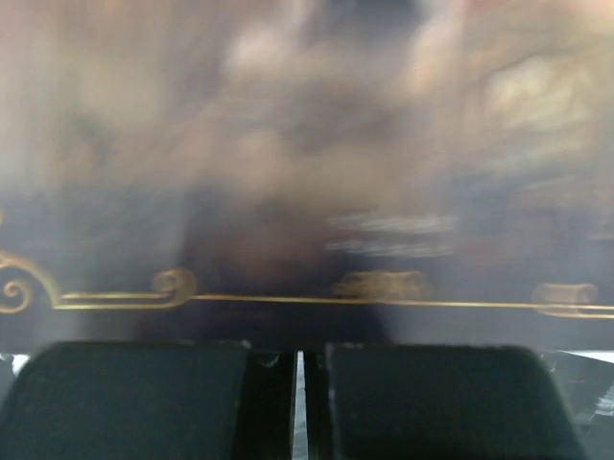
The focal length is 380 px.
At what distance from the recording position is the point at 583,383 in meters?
0.181

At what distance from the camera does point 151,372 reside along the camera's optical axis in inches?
1.29

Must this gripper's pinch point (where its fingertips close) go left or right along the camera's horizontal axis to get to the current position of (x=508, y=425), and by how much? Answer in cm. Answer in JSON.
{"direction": "right", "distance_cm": 1.8}

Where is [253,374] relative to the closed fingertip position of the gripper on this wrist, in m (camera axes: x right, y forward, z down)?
(-0.004, -0.111, -0.005)

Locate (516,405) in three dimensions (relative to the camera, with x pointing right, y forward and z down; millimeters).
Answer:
(18, 31, 15)

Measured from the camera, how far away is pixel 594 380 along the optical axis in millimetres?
182

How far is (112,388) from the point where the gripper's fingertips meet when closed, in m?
0.118

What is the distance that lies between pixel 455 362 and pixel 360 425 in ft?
0.034

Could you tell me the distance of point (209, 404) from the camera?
31 millimetres

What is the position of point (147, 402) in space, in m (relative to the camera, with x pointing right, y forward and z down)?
(-0.014, 0.031, 0.014)

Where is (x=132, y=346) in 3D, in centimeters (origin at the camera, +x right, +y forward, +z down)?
(-1.6, 3.4, 1.0)

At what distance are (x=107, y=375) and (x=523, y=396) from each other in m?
0.036

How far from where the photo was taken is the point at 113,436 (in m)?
0.030

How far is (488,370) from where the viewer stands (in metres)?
0.033

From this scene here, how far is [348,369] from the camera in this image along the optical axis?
3.3 centimetres

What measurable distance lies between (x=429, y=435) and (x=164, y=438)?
0.069 feet

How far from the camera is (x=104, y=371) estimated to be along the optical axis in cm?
3.3

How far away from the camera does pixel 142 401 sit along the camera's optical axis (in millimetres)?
31
